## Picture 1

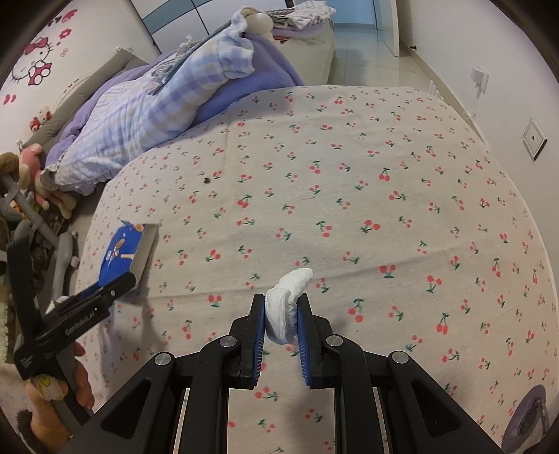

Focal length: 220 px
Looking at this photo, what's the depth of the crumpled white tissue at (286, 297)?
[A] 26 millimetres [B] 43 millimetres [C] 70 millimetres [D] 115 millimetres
D

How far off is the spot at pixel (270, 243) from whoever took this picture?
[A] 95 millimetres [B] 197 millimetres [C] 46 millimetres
B

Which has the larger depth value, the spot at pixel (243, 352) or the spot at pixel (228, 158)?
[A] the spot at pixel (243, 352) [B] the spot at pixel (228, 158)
B

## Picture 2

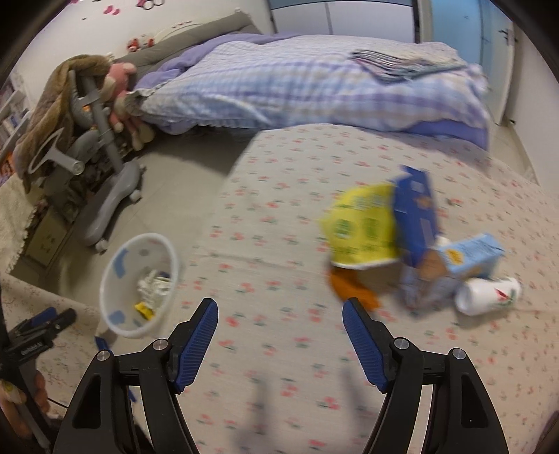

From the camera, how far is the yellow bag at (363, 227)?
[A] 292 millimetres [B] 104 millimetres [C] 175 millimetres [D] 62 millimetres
C

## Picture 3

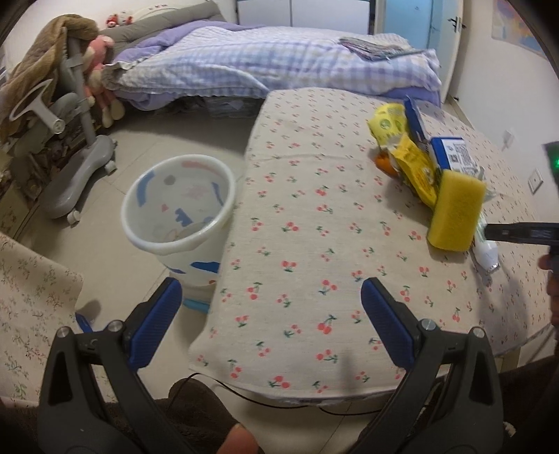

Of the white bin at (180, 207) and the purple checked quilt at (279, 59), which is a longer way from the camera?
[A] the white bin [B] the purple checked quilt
B

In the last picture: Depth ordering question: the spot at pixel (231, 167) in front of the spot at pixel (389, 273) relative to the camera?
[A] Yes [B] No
B

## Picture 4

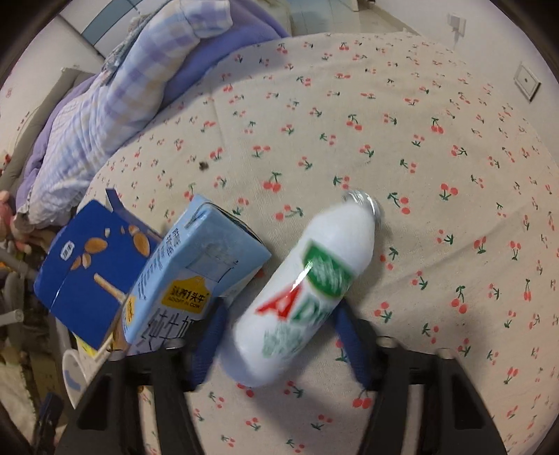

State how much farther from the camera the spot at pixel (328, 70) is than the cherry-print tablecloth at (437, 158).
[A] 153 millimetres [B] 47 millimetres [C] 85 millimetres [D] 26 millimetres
B

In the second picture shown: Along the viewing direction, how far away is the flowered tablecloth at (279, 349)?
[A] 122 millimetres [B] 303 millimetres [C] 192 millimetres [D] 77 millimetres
C

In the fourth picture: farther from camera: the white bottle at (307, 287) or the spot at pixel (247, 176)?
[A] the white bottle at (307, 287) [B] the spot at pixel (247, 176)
B

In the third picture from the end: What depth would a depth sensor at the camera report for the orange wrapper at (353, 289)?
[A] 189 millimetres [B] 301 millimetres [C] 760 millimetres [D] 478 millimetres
A

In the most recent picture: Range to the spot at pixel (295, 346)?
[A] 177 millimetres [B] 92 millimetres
B

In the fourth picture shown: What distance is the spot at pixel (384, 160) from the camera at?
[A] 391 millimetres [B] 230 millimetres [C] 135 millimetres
C

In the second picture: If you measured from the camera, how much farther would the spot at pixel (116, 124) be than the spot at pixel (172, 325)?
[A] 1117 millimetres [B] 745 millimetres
B

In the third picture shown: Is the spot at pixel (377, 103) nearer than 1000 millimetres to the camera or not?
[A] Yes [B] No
A

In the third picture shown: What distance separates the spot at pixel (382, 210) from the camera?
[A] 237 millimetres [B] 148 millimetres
A

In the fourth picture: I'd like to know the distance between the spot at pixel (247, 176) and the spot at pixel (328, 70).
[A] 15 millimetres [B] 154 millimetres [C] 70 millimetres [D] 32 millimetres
B

